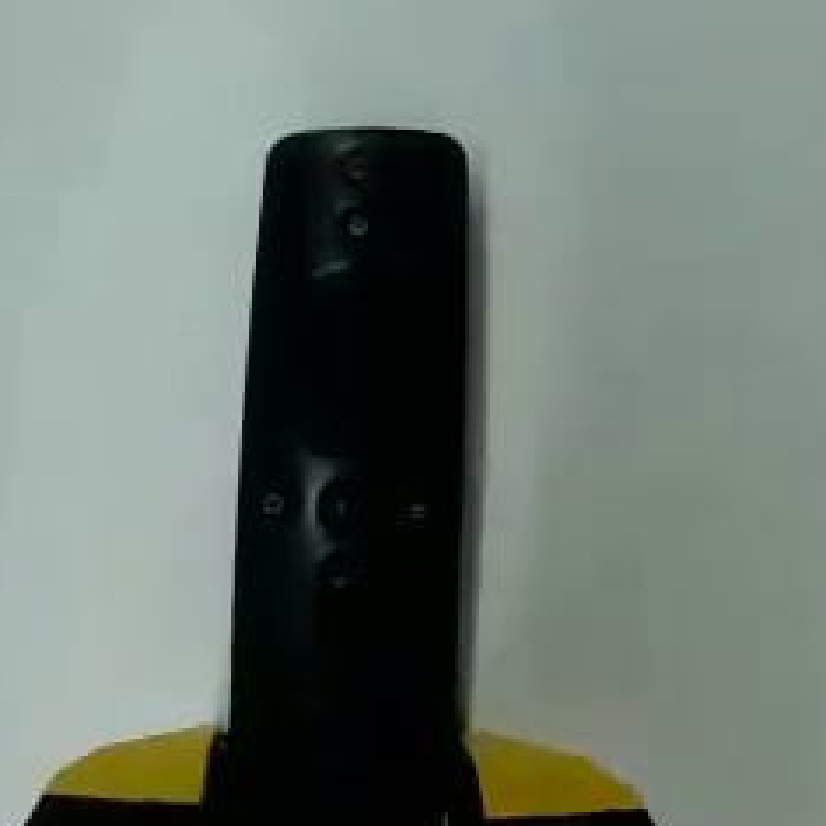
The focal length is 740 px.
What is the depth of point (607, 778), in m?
0.081
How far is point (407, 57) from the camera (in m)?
0.148
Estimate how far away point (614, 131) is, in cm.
14.1
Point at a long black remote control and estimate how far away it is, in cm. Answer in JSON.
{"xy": [337, 754], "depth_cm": 10.2}
